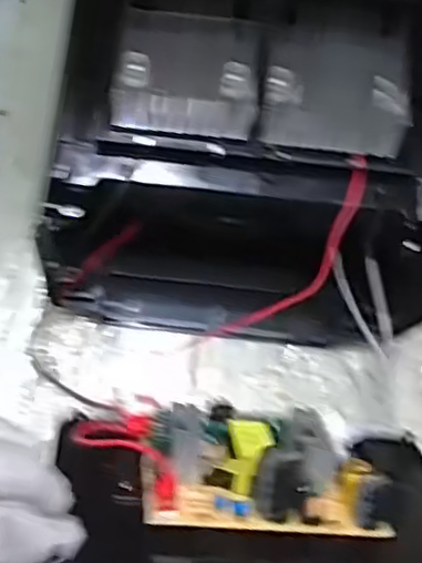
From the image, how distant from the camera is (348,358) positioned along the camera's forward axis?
43.6 centimetres

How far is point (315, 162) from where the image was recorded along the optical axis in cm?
36.4

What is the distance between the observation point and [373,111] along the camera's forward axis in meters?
0.36

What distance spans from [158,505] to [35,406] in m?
0.12

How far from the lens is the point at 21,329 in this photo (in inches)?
16.37

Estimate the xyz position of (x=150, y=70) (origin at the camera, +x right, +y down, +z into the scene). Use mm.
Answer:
(-30, -106, 353)

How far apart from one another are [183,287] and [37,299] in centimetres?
8.8

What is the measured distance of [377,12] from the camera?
1.203 ft

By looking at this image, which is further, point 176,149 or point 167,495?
point 176,149

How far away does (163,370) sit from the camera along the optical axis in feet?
1.38

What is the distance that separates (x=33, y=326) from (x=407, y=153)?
224 mm

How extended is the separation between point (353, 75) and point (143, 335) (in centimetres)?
18.3

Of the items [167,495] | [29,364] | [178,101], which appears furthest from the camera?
[29,364]

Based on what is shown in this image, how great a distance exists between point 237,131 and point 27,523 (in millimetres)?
201

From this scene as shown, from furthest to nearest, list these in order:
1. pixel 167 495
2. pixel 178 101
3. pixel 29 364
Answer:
pixel 29 364, pixel 178 101, pixel 167 495

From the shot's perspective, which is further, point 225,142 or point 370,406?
point 370,406

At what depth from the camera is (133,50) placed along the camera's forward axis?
0.35 metres

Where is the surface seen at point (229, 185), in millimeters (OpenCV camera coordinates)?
(9, -48, 360)

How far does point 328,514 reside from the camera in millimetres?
322

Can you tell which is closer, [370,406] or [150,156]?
[150,156]

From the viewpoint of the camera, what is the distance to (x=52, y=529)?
0.28 m

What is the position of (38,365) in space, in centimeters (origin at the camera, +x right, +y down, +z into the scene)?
(-9.9, 4.8, 40.8)

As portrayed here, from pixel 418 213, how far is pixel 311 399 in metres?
0.13
